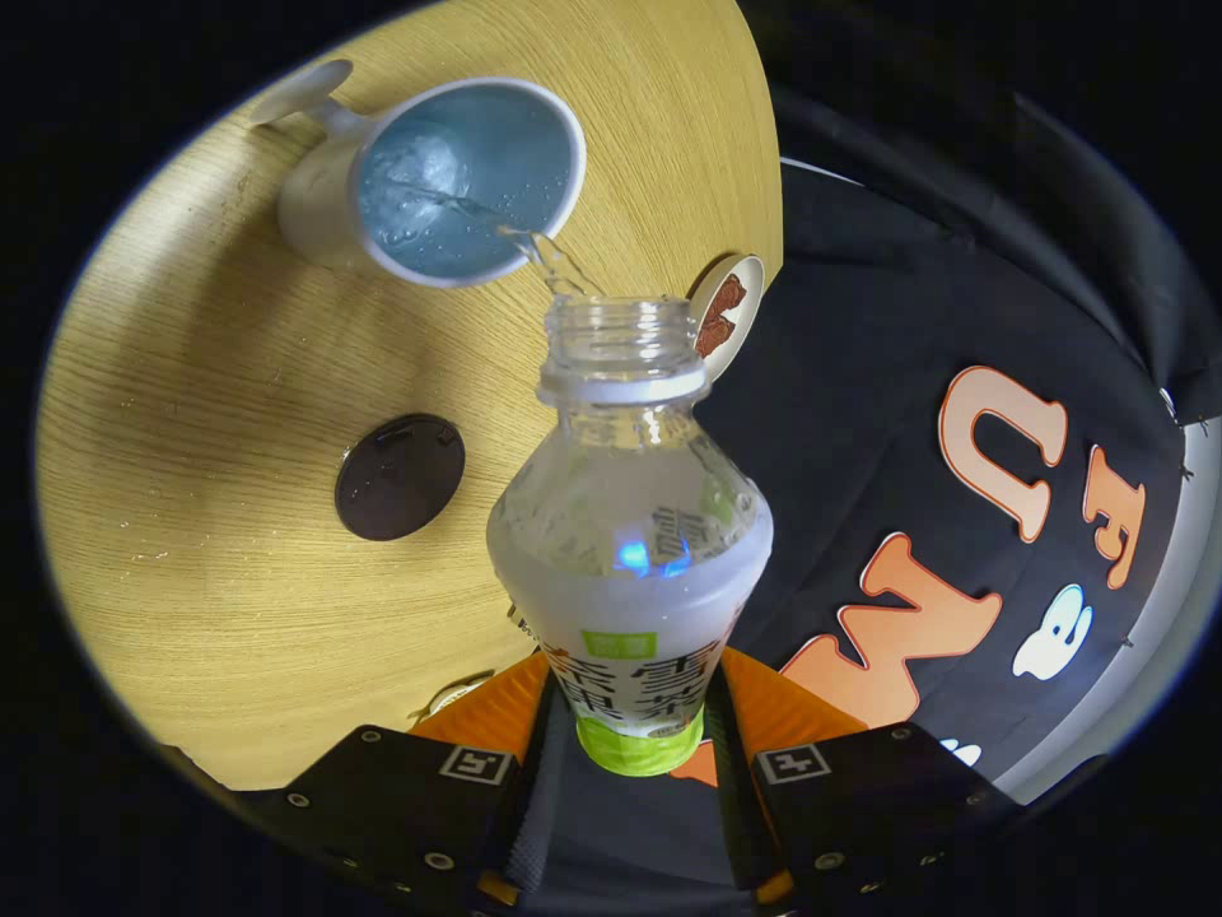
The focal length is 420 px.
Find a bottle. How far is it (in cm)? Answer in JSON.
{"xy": [632, 530], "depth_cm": 7.1}
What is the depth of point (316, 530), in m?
0.19
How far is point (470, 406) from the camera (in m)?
0.26
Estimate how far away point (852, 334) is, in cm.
60.4
